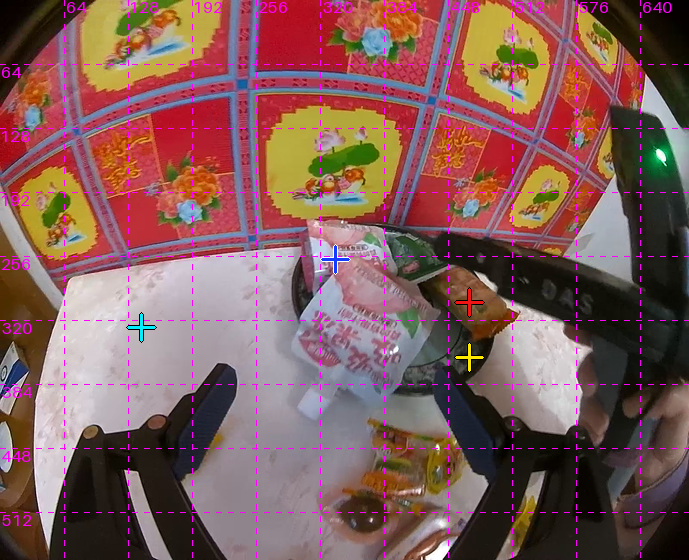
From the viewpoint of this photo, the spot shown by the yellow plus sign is 7.1 inches away.
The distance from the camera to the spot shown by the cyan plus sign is 6.9 inches.
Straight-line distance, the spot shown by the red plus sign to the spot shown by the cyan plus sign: 10.5 inches.
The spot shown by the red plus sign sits 7.5 inches from the camera.
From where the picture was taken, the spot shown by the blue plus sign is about 7.5 inches away.
